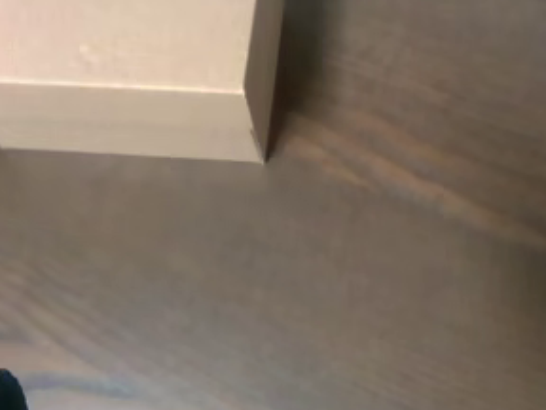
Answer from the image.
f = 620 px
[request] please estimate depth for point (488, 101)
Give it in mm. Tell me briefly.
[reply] The range from the camera to point (488, 101) is 422 millimetres.
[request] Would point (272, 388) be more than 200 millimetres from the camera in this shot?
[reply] Yes
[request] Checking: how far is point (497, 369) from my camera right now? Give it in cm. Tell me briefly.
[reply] Measured from the camera, point (497, 369) is 36.2 centimetres away.
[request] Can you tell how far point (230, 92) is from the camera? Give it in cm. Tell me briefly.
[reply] Point (230, 92) has a depth from the camera of 33.1 centimetres.
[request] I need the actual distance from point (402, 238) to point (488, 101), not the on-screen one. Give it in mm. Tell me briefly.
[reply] Taking depth into account, point (402, 238) and point (488, 101) are 118 millimetres apart.
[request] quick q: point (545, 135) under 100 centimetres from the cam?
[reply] Yes
